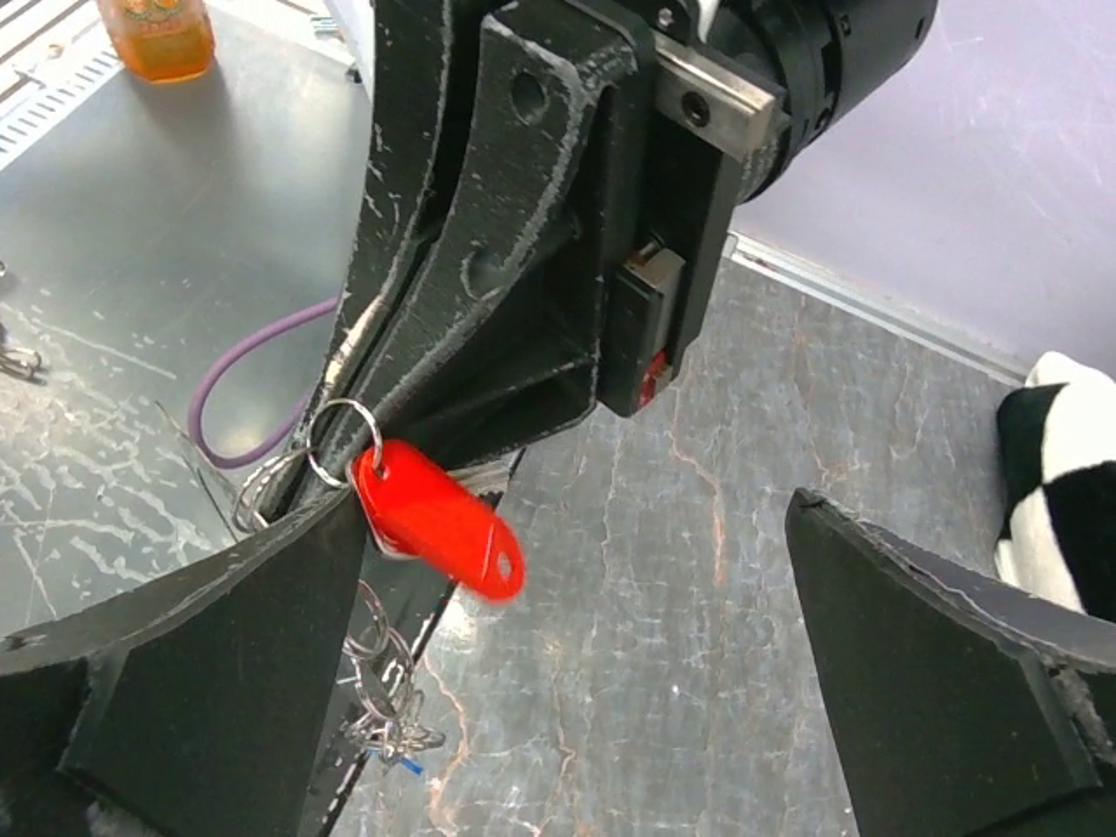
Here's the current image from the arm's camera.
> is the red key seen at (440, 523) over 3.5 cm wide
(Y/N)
N.
